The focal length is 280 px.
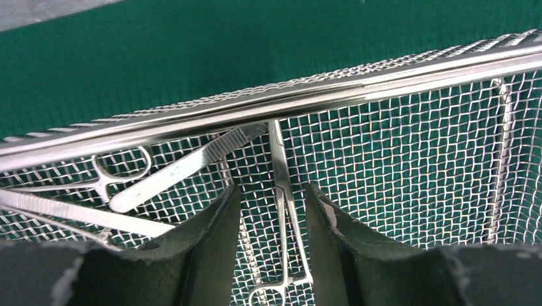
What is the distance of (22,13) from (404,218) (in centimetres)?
21.2

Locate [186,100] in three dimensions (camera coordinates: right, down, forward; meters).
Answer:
(-0.040, -0.025, 0.132)

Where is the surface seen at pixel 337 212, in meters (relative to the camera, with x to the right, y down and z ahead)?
(0.024, 0.022, 0.101)

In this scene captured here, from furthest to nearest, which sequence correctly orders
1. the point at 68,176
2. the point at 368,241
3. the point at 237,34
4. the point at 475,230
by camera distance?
the point at 475,230 → the point at 68,176 → the point at 237,34 → the point at 368,241

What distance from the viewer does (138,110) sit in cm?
13.3

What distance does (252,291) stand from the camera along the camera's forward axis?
0.584 ft

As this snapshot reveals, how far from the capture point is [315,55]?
12.6 cm

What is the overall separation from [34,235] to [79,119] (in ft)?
0.255

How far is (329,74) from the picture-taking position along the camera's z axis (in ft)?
0.392

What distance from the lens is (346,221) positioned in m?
0.093

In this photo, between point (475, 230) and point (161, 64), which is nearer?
point (161, 64)

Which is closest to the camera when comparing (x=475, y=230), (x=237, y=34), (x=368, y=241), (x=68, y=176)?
(x=368, y=241)

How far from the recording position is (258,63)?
0.127 metres

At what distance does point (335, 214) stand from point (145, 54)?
105mm

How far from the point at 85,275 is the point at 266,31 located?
114 millimetres

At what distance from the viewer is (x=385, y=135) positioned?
0.142 meters

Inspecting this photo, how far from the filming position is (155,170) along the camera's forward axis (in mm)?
145

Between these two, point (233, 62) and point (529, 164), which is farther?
point (529, 164)

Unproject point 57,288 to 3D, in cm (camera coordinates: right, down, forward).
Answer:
(-2.3, 1.5, 3.1)

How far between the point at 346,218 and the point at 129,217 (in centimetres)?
11.9

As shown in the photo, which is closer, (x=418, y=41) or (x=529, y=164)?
(x=418, y=41)

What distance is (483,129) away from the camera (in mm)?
142

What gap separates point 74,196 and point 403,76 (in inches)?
6.51
